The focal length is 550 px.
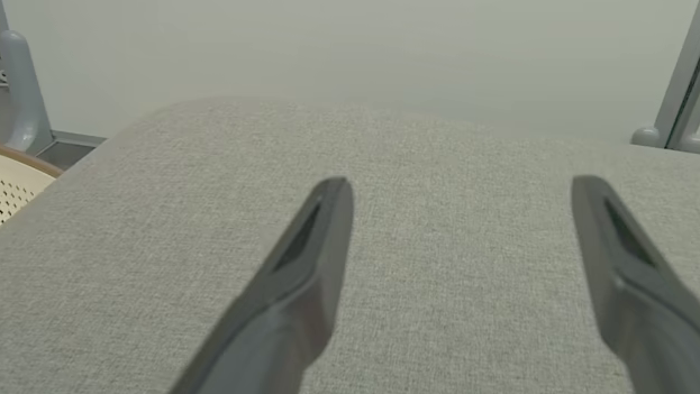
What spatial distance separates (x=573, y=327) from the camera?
26.9 cm

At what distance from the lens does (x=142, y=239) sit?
343mm

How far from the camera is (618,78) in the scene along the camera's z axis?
2.328ft

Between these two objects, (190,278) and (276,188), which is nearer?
(190,278)

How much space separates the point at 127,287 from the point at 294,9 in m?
0.557

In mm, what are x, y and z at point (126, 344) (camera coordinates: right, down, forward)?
(-98, 66, 280)

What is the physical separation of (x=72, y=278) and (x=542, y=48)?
615 millimetres

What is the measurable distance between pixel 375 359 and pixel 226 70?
680 millimetres

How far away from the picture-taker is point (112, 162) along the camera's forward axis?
0.426 meters

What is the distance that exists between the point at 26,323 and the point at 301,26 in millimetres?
579

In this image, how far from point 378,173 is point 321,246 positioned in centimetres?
30.7

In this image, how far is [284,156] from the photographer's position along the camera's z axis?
0.416m

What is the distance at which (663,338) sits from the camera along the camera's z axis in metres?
0.064

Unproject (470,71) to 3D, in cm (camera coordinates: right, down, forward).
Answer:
(17.1, -18.1, 76.1)

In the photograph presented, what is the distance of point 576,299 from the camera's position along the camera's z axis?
0.283 meters

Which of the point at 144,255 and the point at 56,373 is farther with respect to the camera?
the point at 144,255

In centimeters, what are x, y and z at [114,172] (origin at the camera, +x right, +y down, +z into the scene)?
(-15.6, -1.8, 41.4)

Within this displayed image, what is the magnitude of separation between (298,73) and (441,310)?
0.612 m

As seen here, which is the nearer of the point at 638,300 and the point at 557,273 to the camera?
the point at 638,300

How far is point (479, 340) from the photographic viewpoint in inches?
10.45

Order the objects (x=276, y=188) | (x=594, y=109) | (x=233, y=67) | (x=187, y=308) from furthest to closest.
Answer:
1. (x=233, y=67)
2. (x=594, y=109)
3. (x=276, y=188)
4. (x=187, y=308)

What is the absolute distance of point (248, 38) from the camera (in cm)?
81.9

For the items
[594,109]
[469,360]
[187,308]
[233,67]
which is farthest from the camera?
[233,67]
